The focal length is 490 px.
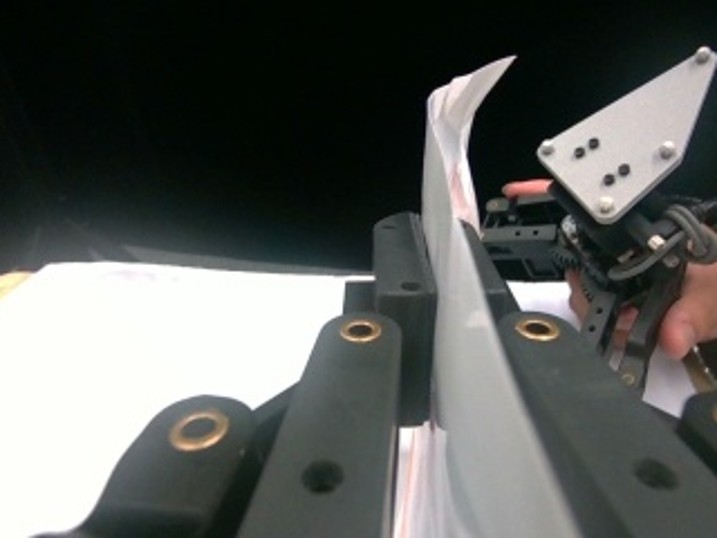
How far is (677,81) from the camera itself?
0.670 feet

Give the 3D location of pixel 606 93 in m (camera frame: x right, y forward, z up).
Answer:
(0.491, 0.931, 0.349)

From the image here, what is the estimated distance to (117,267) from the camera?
443mm

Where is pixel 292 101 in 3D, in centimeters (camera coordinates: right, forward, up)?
(-14.7, 110.5, 37.6)

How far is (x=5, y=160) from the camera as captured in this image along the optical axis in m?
1.233

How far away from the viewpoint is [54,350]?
356 mm

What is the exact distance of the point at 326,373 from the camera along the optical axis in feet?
0.220

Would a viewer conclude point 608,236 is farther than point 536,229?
No

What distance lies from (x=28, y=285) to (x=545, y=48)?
91.8 centimetres

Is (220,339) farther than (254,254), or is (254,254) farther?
(254,254)

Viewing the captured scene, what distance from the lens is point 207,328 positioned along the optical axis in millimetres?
366

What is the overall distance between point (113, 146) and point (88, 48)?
9.28 inches

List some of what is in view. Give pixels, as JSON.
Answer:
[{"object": "pouch", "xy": [449, 225]}]

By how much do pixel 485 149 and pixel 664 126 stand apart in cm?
88.9

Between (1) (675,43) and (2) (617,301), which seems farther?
(1) (675,43)

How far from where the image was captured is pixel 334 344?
0.074 meters

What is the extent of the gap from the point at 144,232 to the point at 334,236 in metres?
0.569

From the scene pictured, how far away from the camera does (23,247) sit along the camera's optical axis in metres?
1.354
